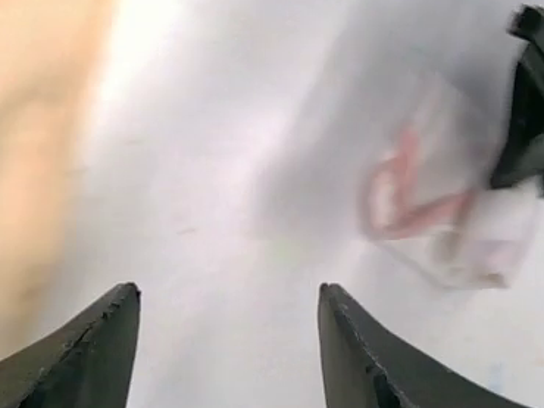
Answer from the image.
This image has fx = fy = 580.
Now determine: pixel (44, 329) or pixel (494, 39), which is farther from the camera?
pixel (494, 39)
What depth does the camera see pixel (490, 100) at? [centimeters] No need to be exact. Leave out the unit.
35
Pixel (210, 134) is less than 20 cm from camera, true? Write 1 for yes and 0 for no.
0
What distance is pixel (131, 270) from the camera at? [centimeters] No need to be exact. Leave out the unit.
27
How far from the camera would you say pixel (399, 273) is? [centimeters] No need to be exact. Leave out the unit.
32
Along the viewing direction, how far away is pixel (503, 102)? [centimeters] No need to be exact. Leave out the unit.
35
How much distance lies between pixel (44, 329) and pixel (494, 39), point to point? [centimeters] No need to be exact. Leave out the unit.
30
What is the Euclidean distance between pixel (131, 270) and pixel (210, 134)? [centimeters] No need to be exact. Leave out the unit.
8
